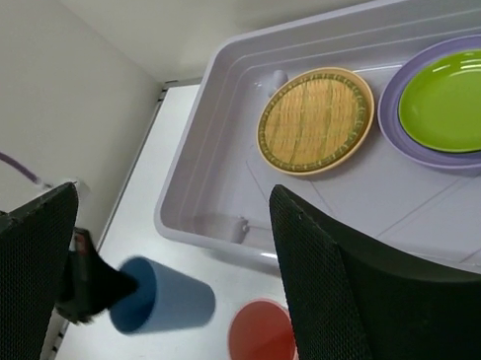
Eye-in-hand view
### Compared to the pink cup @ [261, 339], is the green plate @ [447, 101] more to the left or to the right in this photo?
right

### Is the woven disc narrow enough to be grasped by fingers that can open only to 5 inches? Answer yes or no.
No

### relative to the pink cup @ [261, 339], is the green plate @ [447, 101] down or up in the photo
up

